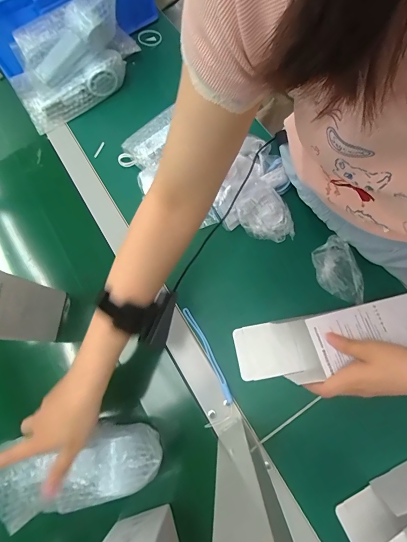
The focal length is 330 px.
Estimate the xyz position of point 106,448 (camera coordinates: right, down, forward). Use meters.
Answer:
(-0.112, 0.199, 0.411)

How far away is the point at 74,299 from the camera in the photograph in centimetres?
81.1

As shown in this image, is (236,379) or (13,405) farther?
(13,405)

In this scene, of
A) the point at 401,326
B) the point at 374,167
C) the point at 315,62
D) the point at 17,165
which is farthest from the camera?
the point at 17,165

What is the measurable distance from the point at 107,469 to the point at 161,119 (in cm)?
47.7

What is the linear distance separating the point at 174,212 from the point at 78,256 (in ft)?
1.71

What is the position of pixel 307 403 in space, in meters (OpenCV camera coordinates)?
(0.140, 0.170, 0.466)

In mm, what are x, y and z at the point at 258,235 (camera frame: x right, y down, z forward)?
(85, -61, 498)

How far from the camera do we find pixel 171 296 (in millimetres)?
400

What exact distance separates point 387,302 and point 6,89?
0.79 m

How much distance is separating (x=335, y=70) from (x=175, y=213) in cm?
21.0

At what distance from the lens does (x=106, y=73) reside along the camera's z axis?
54.3cm

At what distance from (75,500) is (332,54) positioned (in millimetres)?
490

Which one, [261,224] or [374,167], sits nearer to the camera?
[374,167]

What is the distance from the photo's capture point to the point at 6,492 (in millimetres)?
399

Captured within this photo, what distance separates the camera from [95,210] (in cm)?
72.0

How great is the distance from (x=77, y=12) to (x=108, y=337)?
0.51m

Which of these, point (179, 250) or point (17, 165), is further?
point (17, 165)

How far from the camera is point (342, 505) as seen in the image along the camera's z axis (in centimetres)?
43.3

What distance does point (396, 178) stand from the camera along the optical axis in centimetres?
21.8

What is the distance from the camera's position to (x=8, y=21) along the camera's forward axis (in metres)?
0.47

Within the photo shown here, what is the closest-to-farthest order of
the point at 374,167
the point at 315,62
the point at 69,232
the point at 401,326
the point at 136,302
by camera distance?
the point at 315,62 → the point at 374,167 → the point at 136,302 → the point at 401,326 → the point at 69,232

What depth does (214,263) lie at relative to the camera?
0.52 meters
